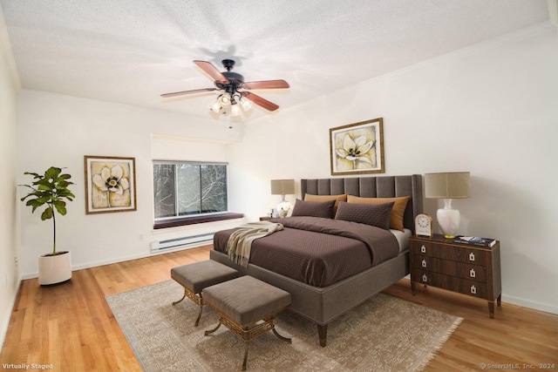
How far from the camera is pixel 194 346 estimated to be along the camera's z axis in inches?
83.7

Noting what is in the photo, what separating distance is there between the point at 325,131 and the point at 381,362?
335 cm

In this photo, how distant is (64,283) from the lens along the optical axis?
3.55 metres

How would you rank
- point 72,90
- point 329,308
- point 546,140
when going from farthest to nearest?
1. point 72,90
2. point 546,140
3. point 329,308

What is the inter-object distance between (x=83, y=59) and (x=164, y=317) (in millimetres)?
2910

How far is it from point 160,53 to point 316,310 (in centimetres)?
294

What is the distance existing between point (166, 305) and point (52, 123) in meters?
3.32

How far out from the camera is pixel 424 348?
202cm

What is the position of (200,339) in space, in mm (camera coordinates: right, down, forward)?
(-665, 1293, 2219)

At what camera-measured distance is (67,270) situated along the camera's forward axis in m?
3.56

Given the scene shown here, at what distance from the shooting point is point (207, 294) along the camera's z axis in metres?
2.19

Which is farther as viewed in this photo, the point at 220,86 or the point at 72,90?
the point at 72,90

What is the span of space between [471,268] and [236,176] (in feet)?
16.3

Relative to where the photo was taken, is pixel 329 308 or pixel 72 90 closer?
pixel 329 308

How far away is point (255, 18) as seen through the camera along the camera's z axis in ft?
7.39

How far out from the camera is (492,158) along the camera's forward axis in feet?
9.19

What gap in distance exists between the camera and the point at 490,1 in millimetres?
2158

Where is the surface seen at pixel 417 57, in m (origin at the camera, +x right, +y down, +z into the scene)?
(1.65, -1.53, 3.14)

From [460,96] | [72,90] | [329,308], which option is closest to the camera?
[329,308]

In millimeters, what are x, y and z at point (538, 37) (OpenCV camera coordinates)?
(2507, -1432, 2545)

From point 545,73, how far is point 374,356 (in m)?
3.02

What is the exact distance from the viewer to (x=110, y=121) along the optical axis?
4.44 metres

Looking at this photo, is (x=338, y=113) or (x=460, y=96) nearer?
(x=460, y=96)
